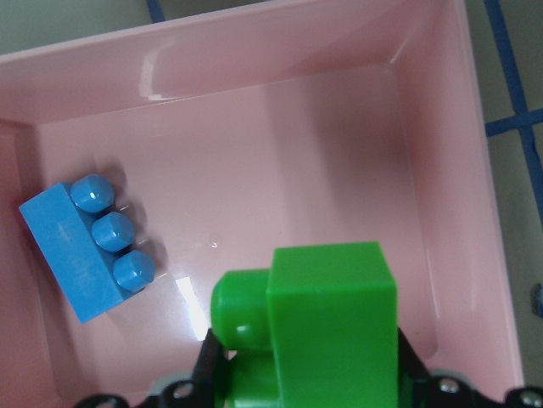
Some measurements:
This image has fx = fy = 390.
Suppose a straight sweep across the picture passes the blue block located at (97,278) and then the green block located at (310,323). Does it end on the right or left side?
Right.
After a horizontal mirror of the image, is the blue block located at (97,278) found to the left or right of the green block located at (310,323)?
Right.
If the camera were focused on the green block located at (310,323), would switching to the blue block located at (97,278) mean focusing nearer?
No.
